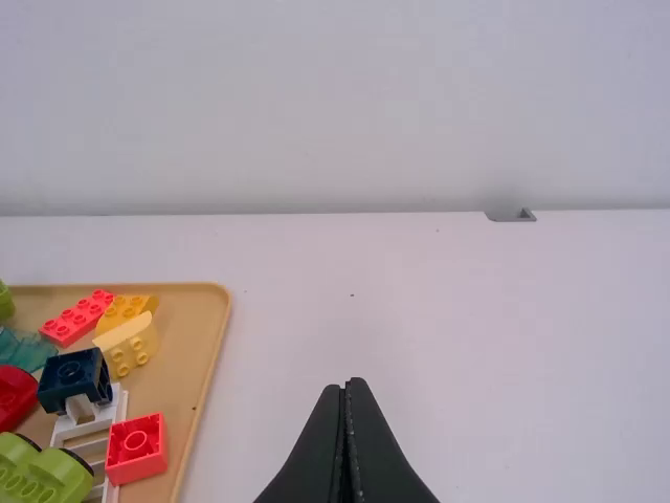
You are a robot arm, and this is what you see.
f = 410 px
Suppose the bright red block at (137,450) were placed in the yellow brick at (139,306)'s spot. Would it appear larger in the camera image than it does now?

no

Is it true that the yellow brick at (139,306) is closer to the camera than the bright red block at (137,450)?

no

